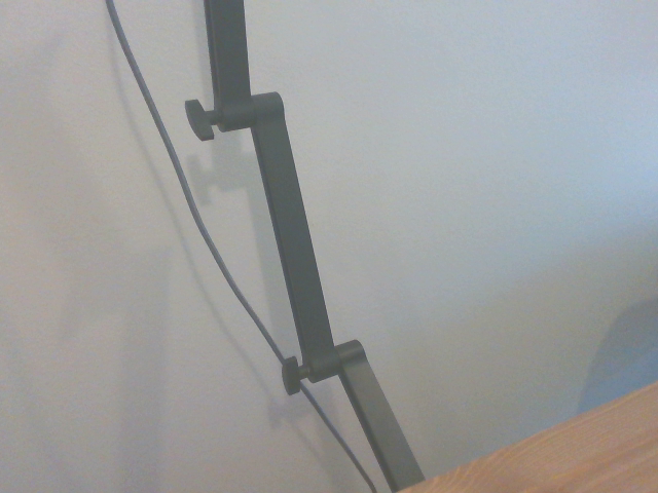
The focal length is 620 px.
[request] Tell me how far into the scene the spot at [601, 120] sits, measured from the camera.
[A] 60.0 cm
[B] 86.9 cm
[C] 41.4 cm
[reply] B
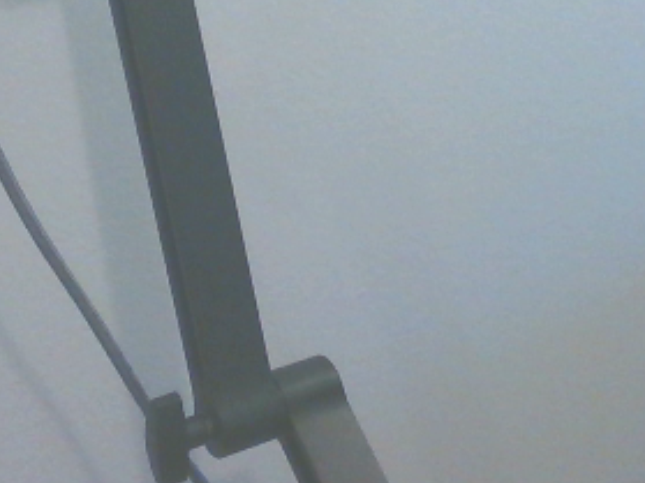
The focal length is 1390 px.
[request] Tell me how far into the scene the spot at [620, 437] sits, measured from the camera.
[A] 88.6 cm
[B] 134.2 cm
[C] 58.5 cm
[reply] A
